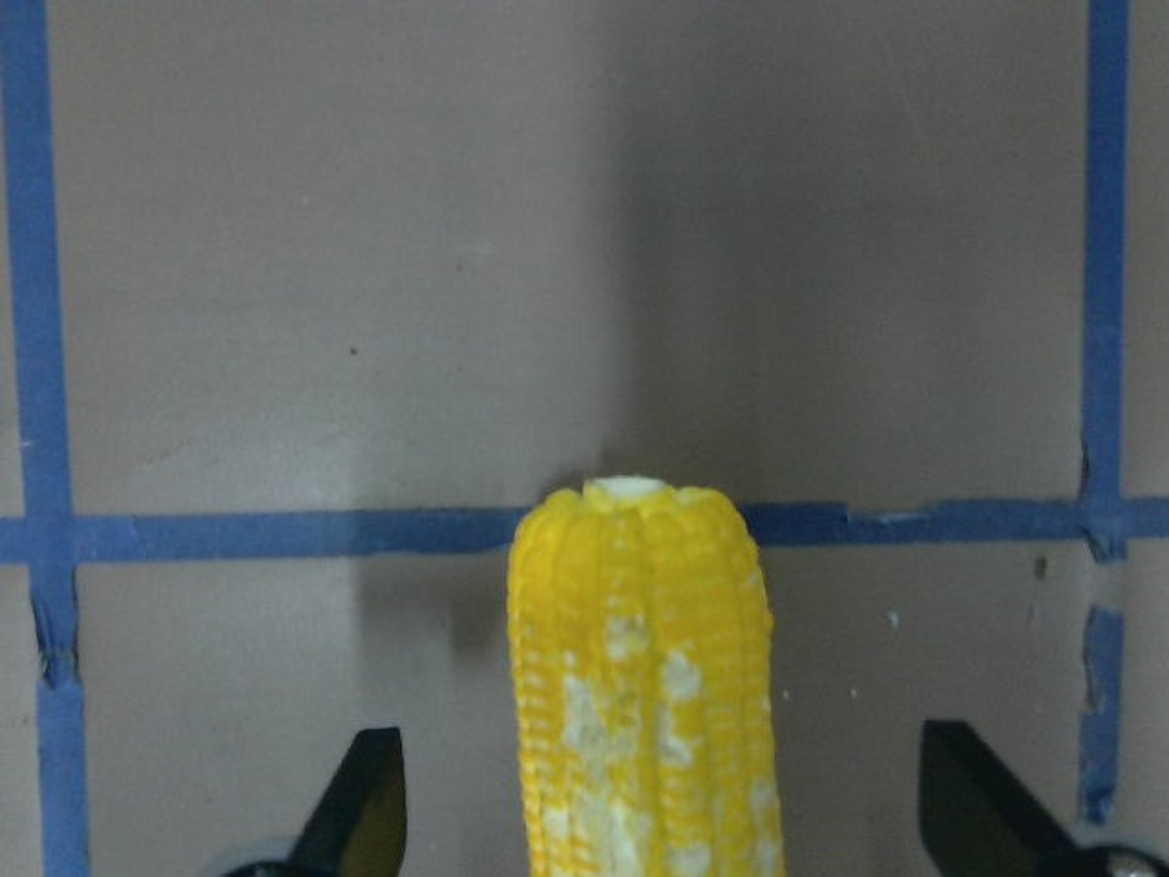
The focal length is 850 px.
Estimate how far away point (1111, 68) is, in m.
0.193
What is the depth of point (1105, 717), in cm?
20.4
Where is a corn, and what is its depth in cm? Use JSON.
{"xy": [640, 620], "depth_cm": 14.5}
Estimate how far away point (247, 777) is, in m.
0.190
